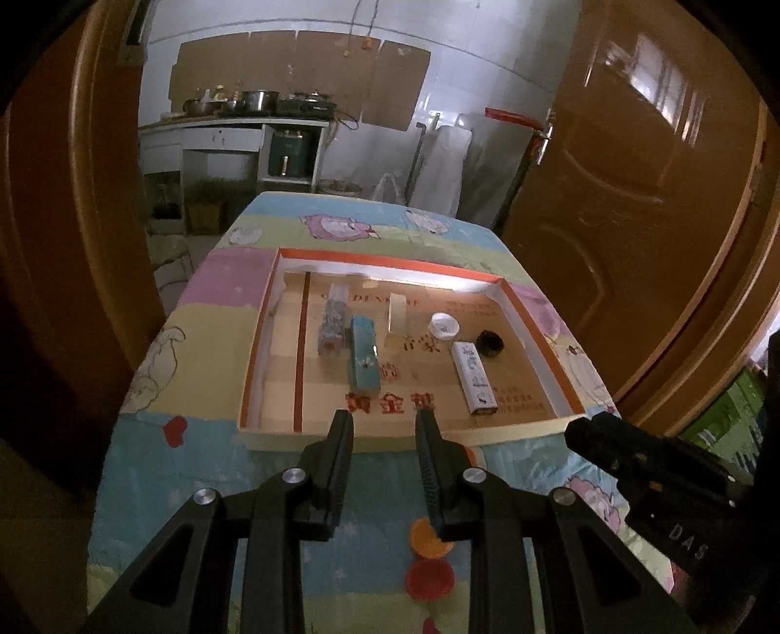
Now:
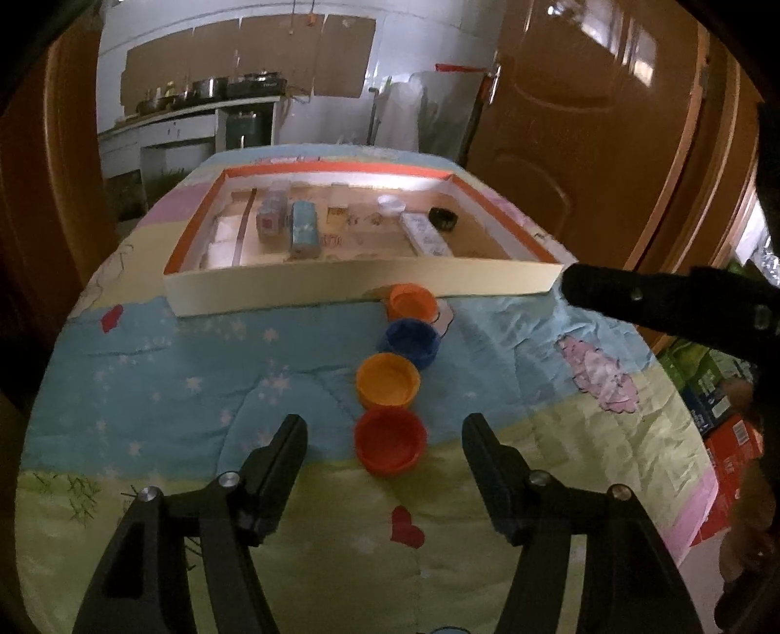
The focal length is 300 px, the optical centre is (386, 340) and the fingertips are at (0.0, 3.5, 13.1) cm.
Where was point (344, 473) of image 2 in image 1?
[394, 597]
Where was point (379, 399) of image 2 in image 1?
[425, 551]
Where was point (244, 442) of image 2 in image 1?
[323, 580]
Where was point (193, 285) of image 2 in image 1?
[267, 438]
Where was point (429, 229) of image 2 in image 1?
[478, 366]
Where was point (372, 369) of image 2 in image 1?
[423, 527]
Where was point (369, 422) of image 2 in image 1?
[416, 569]
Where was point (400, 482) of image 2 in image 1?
[434, 604]
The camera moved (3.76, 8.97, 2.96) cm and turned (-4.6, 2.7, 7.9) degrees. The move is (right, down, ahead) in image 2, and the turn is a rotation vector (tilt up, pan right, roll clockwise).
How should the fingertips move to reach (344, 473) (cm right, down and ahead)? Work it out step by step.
In image 1: (394, 597)
Lens distortion: too large to triangulate
Depth ≈ 11.8 cm
Right of the camera ≈ -1.8 cm
Down from the camera ≈ 5.7 cm
From the fingertips = (right, down, depth) − fingertips = (-1.8, 5.7, 11.8) − (0.0, 3.5, 13.1) = (-1.8, 2.2, -1.3) cm
Would closing now pinch that exact spot? maybe
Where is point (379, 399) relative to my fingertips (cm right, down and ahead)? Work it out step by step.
In image 1: (425, 551)
Lens distortion: too large to triangulate
Depth ≈ 13.6 cm
Right of the camera = (x − centre x) × depth ÷ focal length = (379 − 386) × 13.6 ÷ 300 = -0.3 cm
Down from the camera = (y − centre y) × depth ÷ focal length = (399 − 340) × 13.6 ÷ 300 = 2.7 cm
From the fingertips = (right, down, depth) − fingertips = (-0.3, 2.7, 13.6) − (0.0, 3.5, 13.1) = (-0.3, -0.8, 0.5) cm
Would closing now pinch that exact spot? maybe
